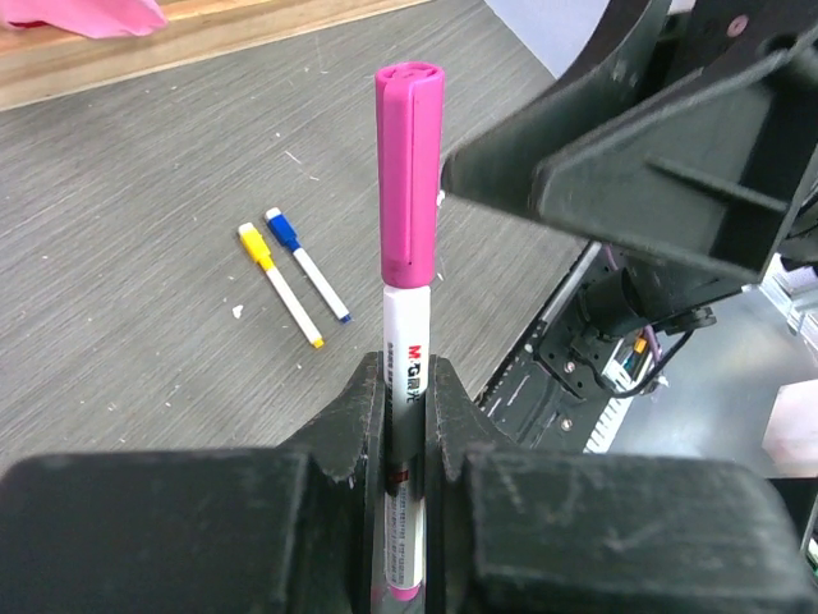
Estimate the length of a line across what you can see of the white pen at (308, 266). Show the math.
Actual size ≈ 11.1 cm
Edge pixels: (268, 210), (348, 322)
Apparent size = √((348 − 268)² + (322 − 210)²) = 138 px
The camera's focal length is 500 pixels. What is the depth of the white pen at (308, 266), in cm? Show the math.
Distance from the camera = focal length × actual size / apparent size = 500 × 11.1 / 138 = 40.2 cm
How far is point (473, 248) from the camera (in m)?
0.50
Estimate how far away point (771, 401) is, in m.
0.61
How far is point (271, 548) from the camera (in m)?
0.04
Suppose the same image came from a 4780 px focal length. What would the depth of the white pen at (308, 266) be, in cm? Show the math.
Distance from the camera = focal length × actual size / apparent size = 4780 × 11.1 / 138 = 384.5 cm
